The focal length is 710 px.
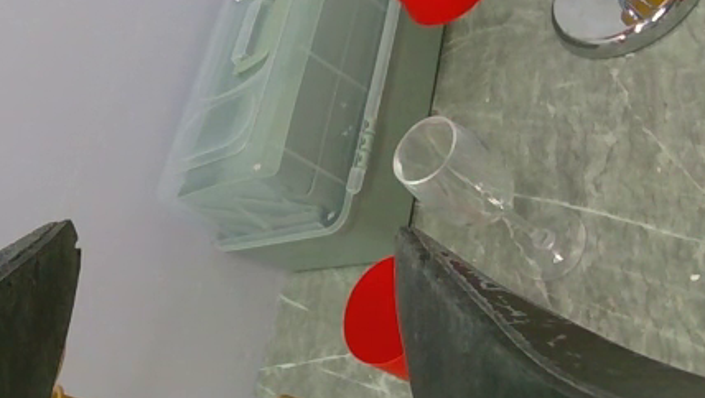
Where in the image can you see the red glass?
(373, 316)

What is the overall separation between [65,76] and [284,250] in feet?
1.009

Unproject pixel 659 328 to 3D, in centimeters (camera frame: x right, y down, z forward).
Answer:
(22.3, 9.4, 56.1)

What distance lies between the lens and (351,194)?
0.697m

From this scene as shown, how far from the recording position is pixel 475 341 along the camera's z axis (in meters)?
0.097

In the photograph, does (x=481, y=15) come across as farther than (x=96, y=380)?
Yes

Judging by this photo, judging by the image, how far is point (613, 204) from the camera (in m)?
0.631

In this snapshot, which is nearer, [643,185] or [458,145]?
[458,145]

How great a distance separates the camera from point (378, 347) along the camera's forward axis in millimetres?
536

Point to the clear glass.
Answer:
(470, 191)

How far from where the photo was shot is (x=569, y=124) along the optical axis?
69.9 cm

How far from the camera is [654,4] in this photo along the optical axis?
67.9 centimetres

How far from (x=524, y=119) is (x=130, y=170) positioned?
0.424 metres

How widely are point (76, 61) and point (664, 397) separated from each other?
0.772 meters

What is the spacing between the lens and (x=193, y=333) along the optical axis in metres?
0.804

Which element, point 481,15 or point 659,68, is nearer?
point 659,68

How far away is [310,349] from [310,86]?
0.300 meters

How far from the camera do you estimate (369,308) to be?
0.553 meters

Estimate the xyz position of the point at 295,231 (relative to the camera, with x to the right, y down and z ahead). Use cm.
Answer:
(-6.0, 3.2, 72.6)
